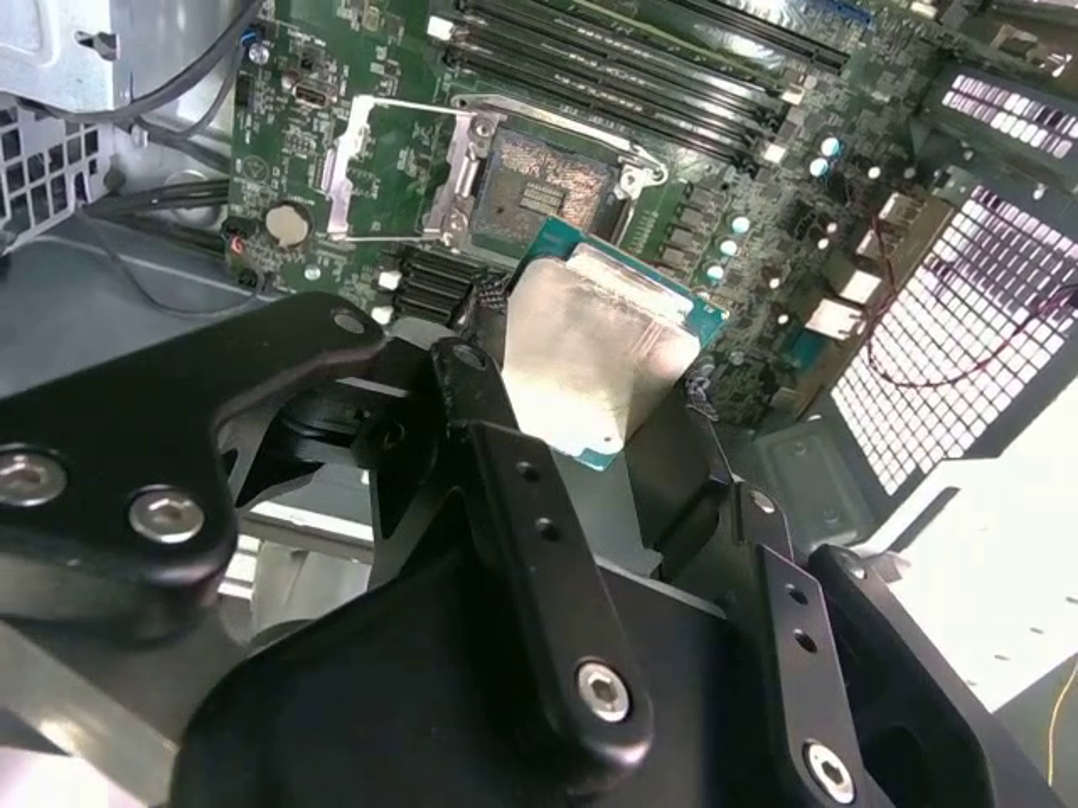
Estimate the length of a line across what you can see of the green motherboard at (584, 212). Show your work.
True size ≈ 30.5 cm
Edge pixels: (229, 212), (873, 212)
Apparent size = 873 - 229 = 644 px
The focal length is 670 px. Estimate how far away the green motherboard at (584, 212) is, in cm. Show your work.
Depth = focal length * true size / apparent size = 670 * 30.5 / 644 = 31.7 cm
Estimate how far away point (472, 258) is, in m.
0.333
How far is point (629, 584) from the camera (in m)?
0.087
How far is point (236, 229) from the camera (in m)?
0.314
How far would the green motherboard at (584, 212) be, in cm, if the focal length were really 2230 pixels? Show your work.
Depth = focal length * true size / apparent size = 2230 * 30.5 / 644 = 105.6 cm
